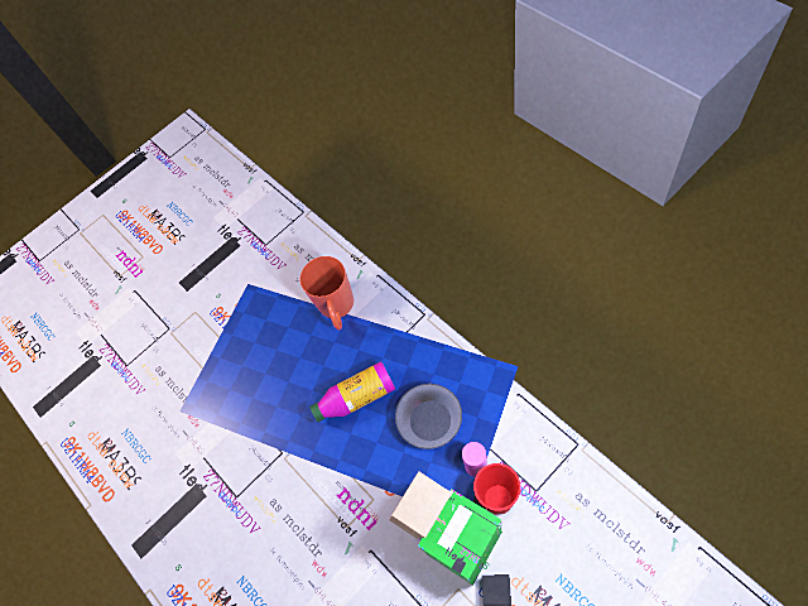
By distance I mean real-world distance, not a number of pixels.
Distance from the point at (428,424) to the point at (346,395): 14.1 cm
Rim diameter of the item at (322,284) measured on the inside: 7.6 cm
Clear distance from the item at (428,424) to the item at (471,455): 3.0 cm
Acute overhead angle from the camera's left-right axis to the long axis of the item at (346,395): 27 deg
